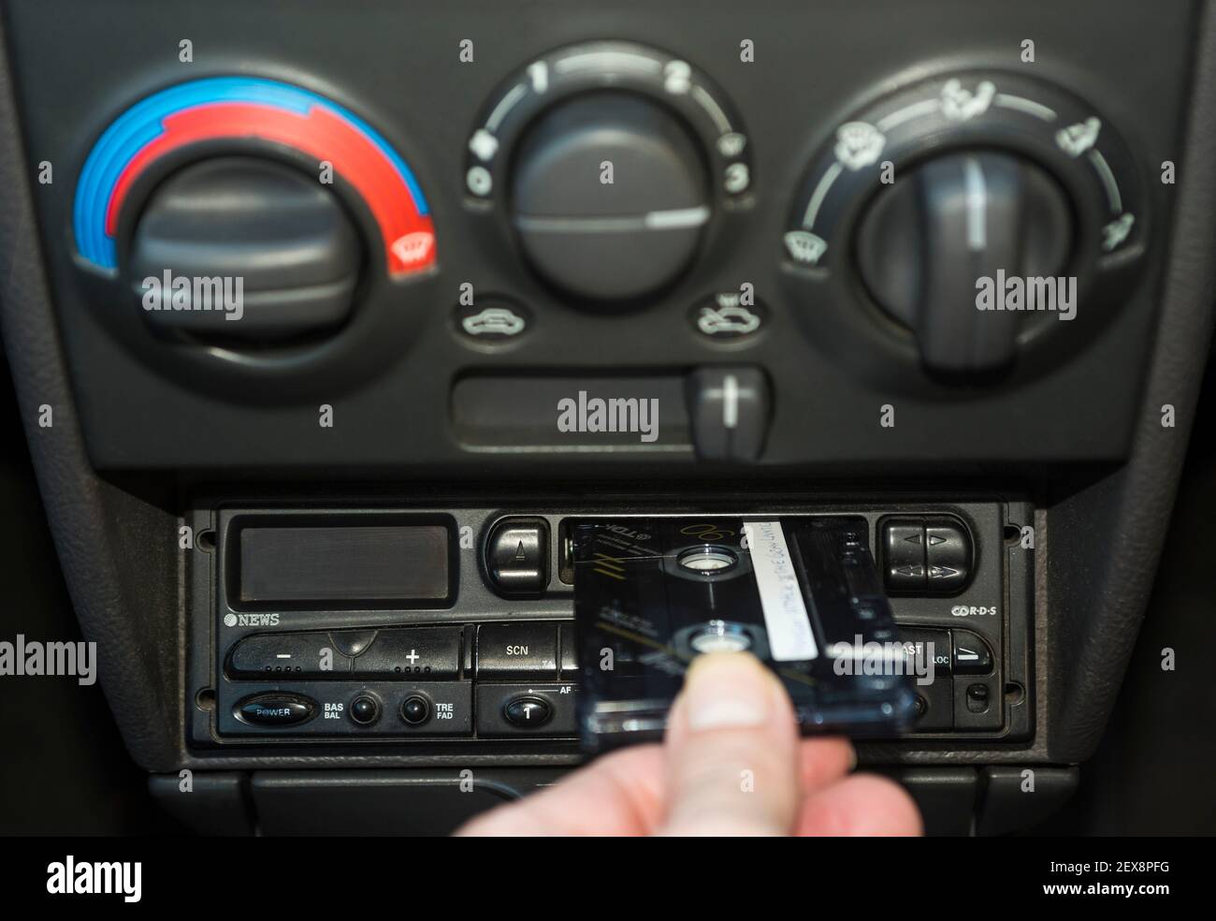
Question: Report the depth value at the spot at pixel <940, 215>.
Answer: Along the camera's viewing axis, the spot at pixel <940, 215> is 35.0 centimetres out.

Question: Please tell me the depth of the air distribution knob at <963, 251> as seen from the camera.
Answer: Measured from the camera, the air distribution knob at <963, 251> is 35.1 centimetres away.

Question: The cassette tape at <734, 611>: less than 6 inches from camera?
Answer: No

